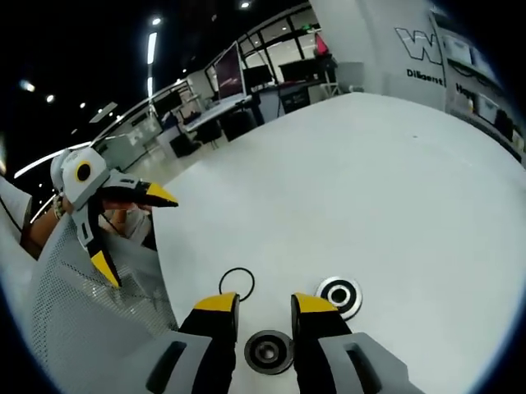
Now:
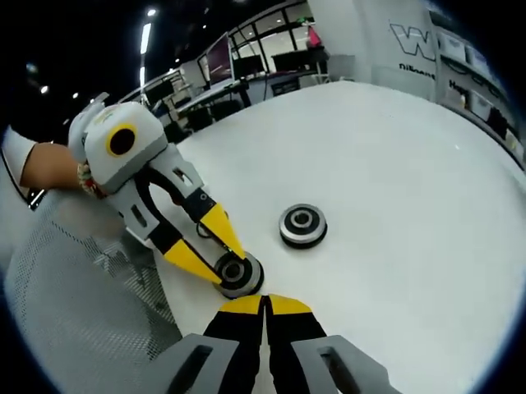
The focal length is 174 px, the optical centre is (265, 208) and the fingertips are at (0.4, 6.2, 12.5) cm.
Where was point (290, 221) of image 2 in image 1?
[327, 297]
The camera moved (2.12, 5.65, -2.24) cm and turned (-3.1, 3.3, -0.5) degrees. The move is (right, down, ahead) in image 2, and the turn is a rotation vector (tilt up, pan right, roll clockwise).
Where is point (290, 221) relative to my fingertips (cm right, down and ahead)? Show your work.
Match in image 1: (327, 297)
Lens distortion: too large to triangulate
Depth by eye ≈ 15.4 cm
Right of the camera = (x − centre x) × depth ÷ focal length = (290 − 265) × 15.4 ÷ 174 = 2.2 cm
Down from the camera = (y − centre y) × depth ÷ focal length = (221 − 208) × 15.4 ÷ 174 = 1.2 cm
Offset = (right, down, depth) − fingertips = (2.2, 1.2, 15.4) − (0.4, 6.2, 12.5) = (1.8, -5.0, 2.9) cm
Between the fingers? no
